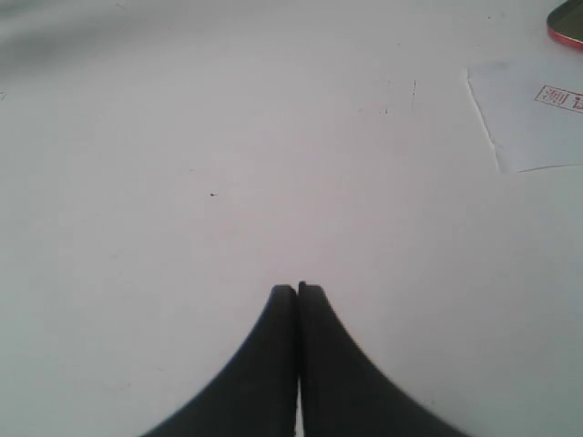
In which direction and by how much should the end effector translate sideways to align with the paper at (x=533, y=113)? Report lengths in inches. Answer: Around 7.3 in to the right.
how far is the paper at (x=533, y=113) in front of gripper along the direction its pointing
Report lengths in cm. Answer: Still 24.9 cm.
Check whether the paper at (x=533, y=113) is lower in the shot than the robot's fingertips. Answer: No.
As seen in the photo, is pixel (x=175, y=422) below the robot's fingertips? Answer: Yes.
